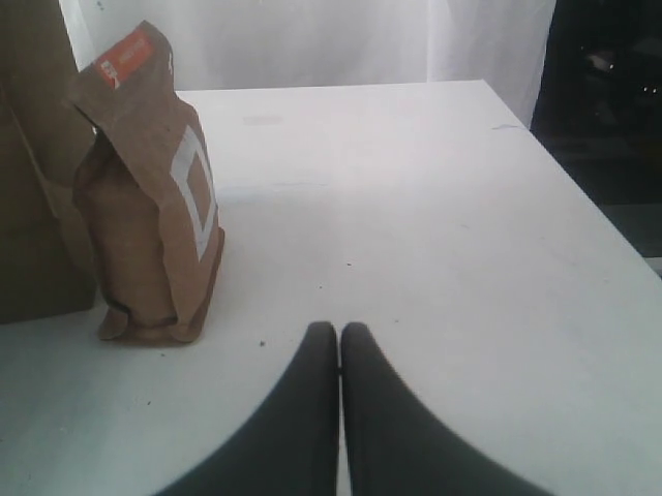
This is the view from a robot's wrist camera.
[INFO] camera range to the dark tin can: Not in frame.
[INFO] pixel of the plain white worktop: (434, 207)
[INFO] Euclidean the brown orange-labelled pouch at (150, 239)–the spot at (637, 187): 168.4 cm.
